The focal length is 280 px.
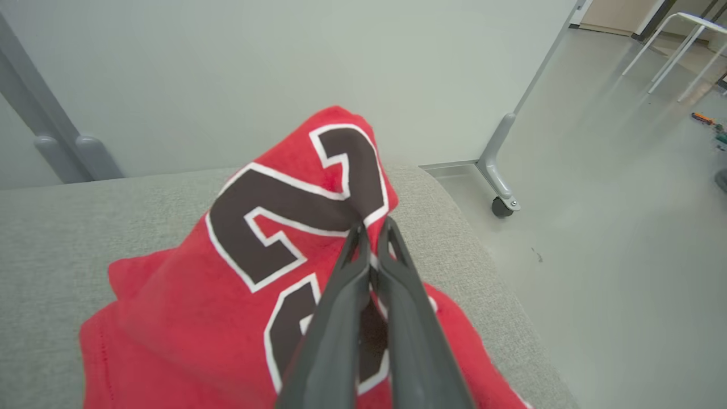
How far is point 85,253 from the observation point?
0.703 feet

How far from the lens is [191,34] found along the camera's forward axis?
0.43m

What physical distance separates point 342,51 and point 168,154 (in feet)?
1.34

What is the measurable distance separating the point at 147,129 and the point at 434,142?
2.219 ft

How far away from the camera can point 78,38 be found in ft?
1.25

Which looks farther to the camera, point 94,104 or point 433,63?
point 433,63

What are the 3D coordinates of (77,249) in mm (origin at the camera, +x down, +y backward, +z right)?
(36, -216, -230)

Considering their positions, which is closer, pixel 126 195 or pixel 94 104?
pixel 126 195

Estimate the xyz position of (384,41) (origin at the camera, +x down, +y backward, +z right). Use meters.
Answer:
(-0.316, -0.539, 0.041)

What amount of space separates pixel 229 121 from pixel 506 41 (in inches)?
25.07

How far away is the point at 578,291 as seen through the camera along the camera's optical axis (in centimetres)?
75.0

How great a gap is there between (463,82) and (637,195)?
3.095ft

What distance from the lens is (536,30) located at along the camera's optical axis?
25.11 inches

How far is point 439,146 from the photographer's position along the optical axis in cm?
83.1

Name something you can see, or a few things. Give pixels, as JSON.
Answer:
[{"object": "folded red jersey", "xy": [170, 318]}]

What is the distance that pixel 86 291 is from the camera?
0.640 ft

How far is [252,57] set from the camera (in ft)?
1.58

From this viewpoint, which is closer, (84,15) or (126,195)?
(126,195)
